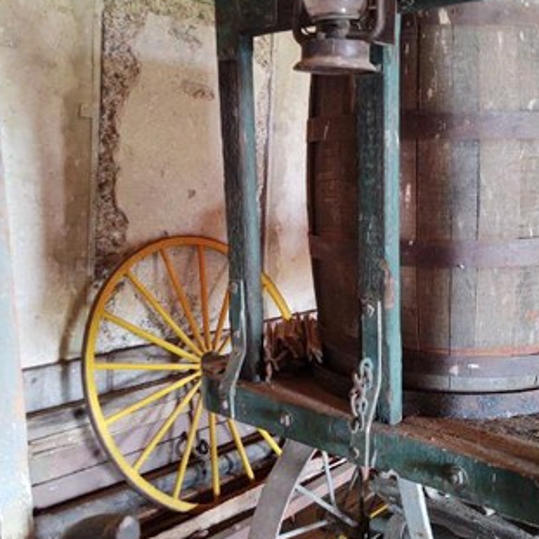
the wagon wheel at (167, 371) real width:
96 cm
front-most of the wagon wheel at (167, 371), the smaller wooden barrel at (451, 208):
the smaller wooden barrel
